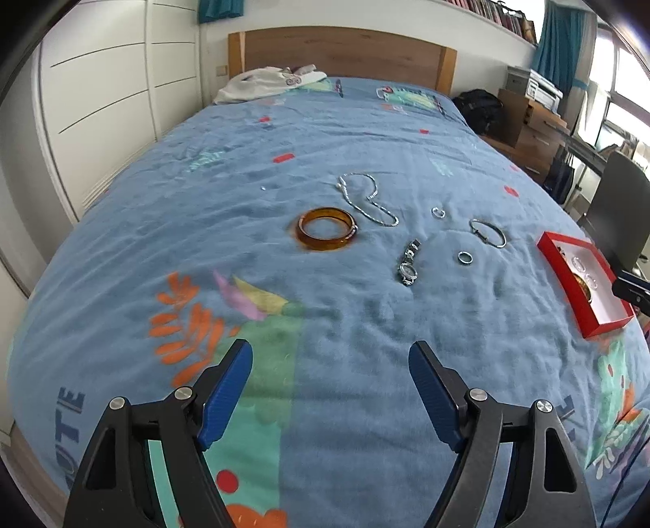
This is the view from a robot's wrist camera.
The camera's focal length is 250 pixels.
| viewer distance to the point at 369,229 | 31.8 centimeters |
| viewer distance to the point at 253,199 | 34.9 centimeters |
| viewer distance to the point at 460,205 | 38.7 centimeters |
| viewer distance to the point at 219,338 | 21.4 centimeters |
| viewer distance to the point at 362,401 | 18.6 centimeters |
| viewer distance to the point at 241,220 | 31.7 centimeters |
